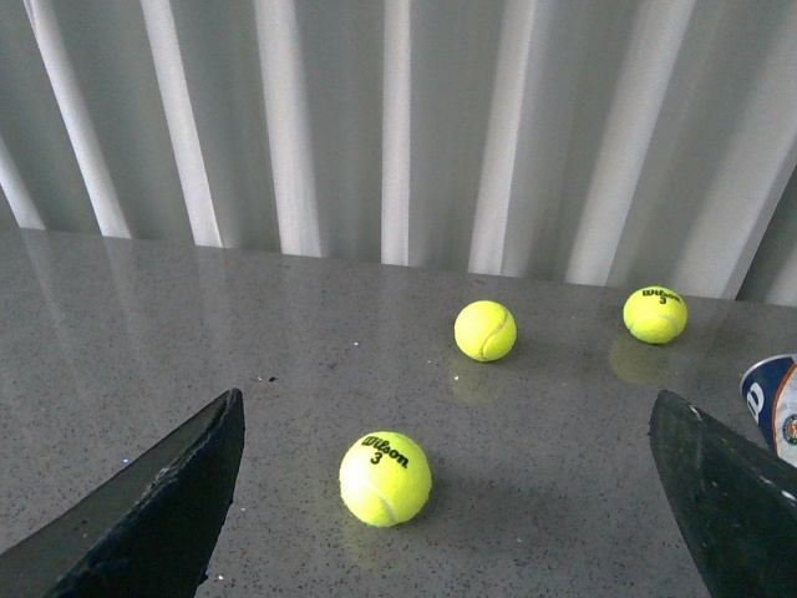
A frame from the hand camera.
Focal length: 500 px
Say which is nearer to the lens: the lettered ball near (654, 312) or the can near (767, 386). the can
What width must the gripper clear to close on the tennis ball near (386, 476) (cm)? 6.5 centimetres
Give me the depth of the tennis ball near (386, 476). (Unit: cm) 34.3 centimetres
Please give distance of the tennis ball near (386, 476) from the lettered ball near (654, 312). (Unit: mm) 401 millimetres
